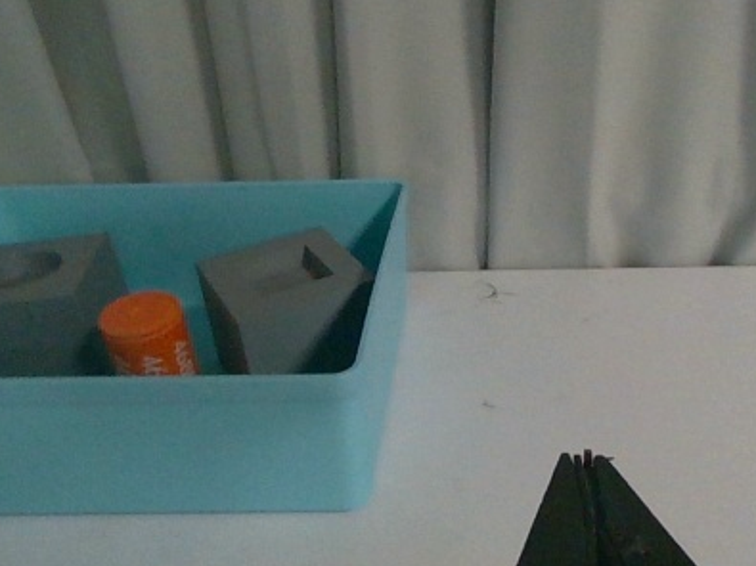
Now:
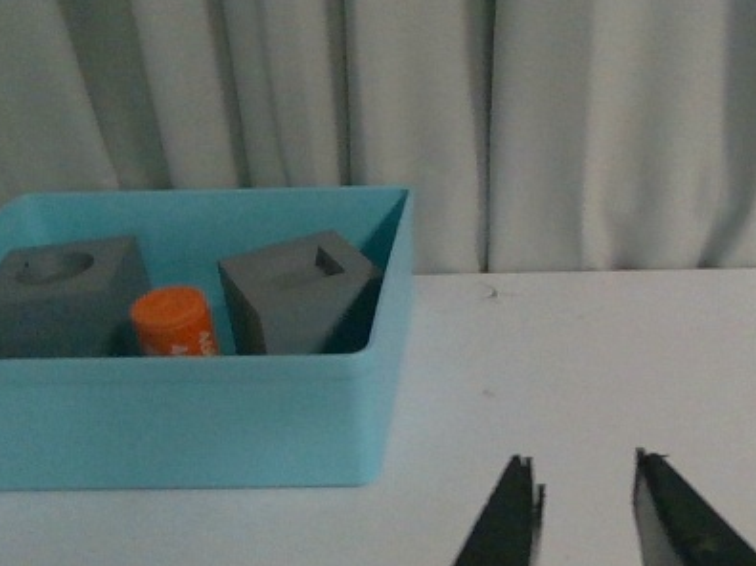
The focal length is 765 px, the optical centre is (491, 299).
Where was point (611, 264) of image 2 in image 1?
[619, 261]
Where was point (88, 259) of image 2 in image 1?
[57, 259]
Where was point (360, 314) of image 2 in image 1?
[349, 322]
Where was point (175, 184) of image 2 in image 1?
[151, 175]
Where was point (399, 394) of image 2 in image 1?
[391, 406]
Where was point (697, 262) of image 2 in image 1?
[710, 259]
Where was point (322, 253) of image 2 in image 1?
[309, 253]
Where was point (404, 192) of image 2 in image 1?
[397, 186]
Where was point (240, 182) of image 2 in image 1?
[221, 172]
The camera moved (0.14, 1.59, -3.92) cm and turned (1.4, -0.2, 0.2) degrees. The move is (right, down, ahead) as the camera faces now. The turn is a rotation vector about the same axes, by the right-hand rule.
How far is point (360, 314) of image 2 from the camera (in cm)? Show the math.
In image 1: (349, 322)
Lens distortion: small
Corrected for the turn = (349, 322) rotated by (-1.4, 0.2, -0.2) degrees = (352, 341)
Disparity in y = 341 - 314 = 27 px
Pixels from centre = 341 - 299 = 42 px
Depth = (focal length * move down - pixels from centre * move ahead) / disparity = (765 * 1.59 - 42 * (-3.92)) / 27 = (1216.35 - (-164.64)) / 27 = 1380.99 / 27 = 51.1 cm
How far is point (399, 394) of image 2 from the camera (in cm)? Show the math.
In image 1: (391, 406)
Lens distortion: small
Corrected for the turn = (391, 406) rotated by (-1.4, 0.2, -0.2) degrees = (394, 425)
Disparity in y = 425 - 394 = 31 px
Pixels from centre = 425 - 299 = 126 px
Depth = (focal length * move down - pixels from centre * move ahead) / disparity = (765 * 1.59 - 126 * (-3.92)) / 31 = (1216.35 - (-493.92)) / 31 = 1710.27 / 31 = 55.2 cm
